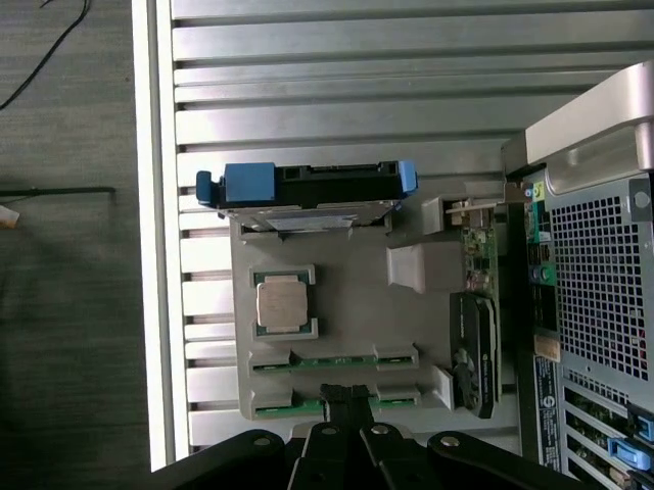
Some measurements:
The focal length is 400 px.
Please compare pixel column 609, row 124 and the CPU chip at column 284, row 304 and say which is nearer to the camera.
pixel column 609, row 124
distance camera pixel column 88, row 228
Give it in cm.
121.9
depth of the case wall at column 598, row 255
Give it in cm.
26.6
Work out how far pixel column 151, row 183 is from the camera's viewpoint. Give it in cm.
37.4
what is distance of pixel column 594, row 211 to the camera
Give it in cm.
26.8
Estimate depth: pixel column 64, row 263. Give it in cm.
121.6
